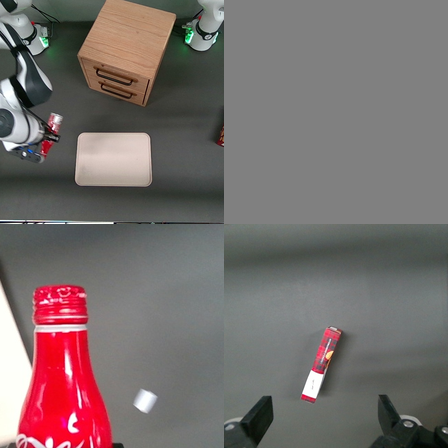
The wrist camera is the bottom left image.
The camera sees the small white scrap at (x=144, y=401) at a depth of 38.7 centimetres.
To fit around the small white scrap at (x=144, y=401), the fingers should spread 3.0 centimetres.
